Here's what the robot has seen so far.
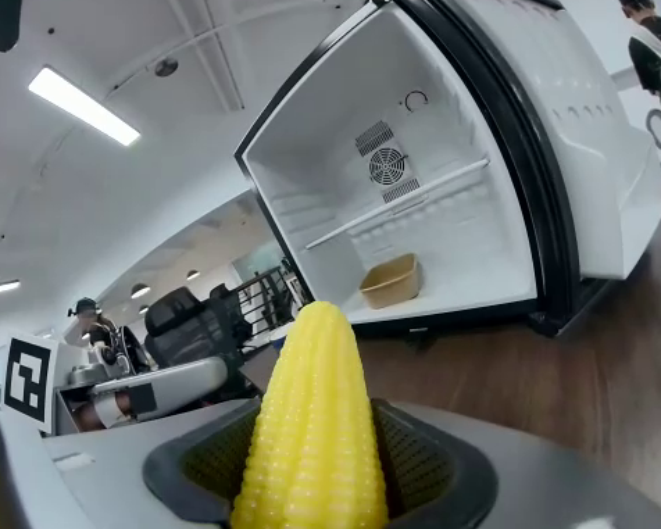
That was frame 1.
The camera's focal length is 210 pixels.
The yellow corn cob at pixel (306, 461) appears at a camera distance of 53 millimeters.
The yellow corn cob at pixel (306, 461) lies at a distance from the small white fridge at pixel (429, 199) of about 509 millimeters.
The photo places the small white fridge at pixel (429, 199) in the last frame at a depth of 451 millimeters.
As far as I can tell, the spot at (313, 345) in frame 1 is 99 millimeters from the camera.
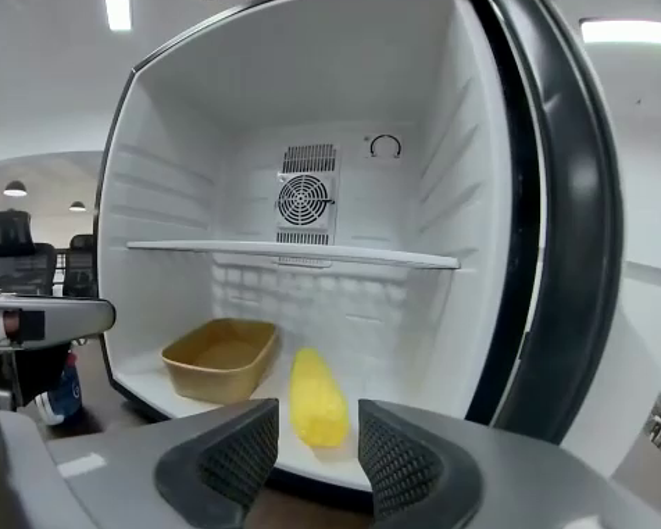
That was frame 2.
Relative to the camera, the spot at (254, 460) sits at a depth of 70 millimeters.
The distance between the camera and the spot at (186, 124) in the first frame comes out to 2472 millimeters.
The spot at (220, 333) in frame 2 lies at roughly 312 millimeters from the camera.
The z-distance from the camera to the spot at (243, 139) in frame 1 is 400 millimeters.
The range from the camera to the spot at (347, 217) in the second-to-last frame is 581 millimeters.
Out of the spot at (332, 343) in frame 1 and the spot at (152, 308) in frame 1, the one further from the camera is the spot at (152, 308) in frame 1.
